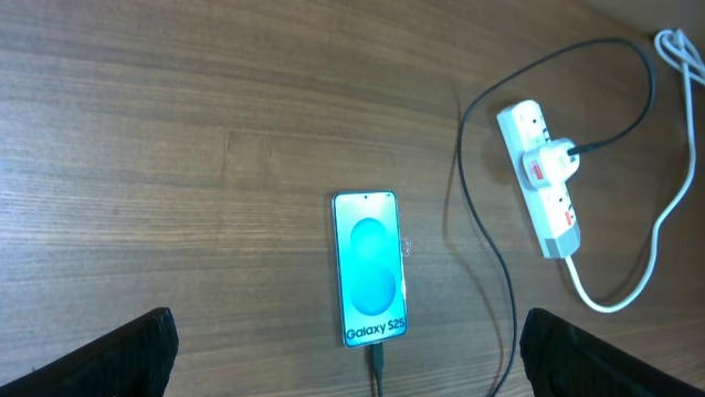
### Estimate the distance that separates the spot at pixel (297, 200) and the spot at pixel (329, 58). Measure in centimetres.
The estimated distance from the spot at pixel (329, 58) to the spot at pixel (297, 200) is 14.9 cm.

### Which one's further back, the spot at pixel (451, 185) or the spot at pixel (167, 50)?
Comparing the spot at pixel (167, 50) and the spot at pixel (451, 185), the more distant object is the spot at pixel (451, 185).

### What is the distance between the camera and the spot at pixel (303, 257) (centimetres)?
From the lens, the spot at pixel (303, 257) is about 33.1 cm away.

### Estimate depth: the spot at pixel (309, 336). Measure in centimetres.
In this image, the depth of the spot at pixel (309, 336) is roughly 32.7 cm.

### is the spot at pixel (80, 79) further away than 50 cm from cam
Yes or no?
No.

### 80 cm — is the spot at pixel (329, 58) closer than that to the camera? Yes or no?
Yes.

